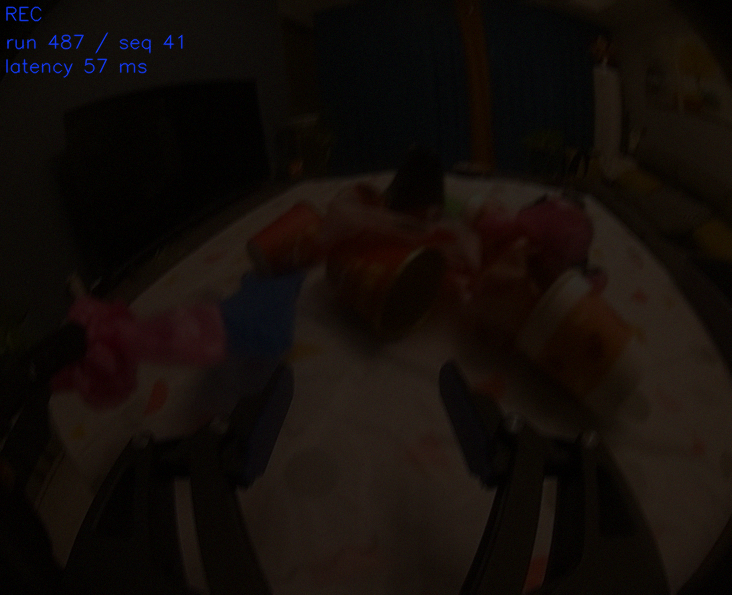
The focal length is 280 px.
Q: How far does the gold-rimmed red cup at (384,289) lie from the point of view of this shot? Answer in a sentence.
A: The estimated depth of the gold-rimmed red cup at (384,289) from the camera is 188 mm.
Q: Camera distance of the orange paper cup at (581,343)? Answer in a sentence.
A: The camera is separated from the orange paper cup at (581,343) by 123 mm.
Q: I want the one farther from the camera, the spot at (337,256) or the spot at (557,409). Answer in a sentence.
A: Comparing how far the spot at (337,256) and the spot at (557,409) are from the camera, the farther is the spot at (337,256).
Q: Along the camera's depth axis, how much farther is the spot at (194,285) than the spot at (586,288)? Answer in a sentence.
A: Relative to the camera, the spot at (194,285) is deeper than the spot at (586,288) by 189 mm.
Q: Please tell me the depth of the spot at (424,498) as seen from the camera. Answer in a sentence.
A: From the viewpoint of this photo, the spot at (424,498) is 117 mm away.
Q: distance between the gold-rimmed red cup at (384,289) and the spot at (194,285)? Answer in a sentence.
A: The gold-rimmed red cup at (384,289) and the spot at (194,285) are 271 mm apart.
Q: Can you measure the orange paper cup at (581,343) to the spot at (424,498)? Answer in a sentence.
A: From the orange paper cup at (581,343) to the spot at (424,498) it is 119 mm.
